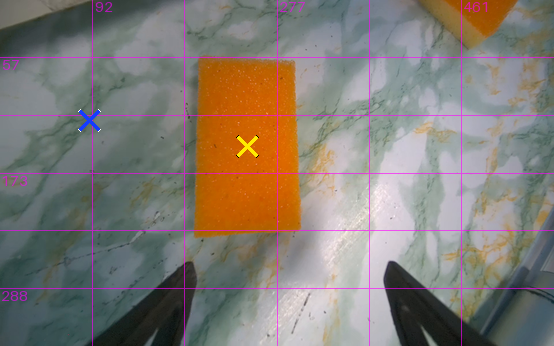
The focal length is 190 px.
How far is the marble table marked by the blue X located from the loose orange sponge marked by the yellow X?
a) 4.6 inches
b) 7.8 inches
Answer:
a) 4.6 inches
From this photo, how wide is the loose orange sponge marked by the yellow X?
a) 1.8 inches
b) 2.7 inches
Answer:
b) 2.7 inches
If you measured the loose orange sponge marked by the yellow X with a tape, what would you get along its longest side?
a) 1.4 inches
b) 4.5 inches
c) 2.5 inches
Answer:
b) 4.5 inches
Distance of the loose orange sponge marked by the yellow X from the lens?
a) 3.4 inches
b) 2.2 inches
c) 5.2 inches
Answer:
c) 5.2 inches
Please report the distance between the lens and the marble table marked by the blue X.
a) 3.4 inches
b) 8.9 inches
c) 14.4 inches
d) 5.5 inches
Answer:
d) 5.5 inches
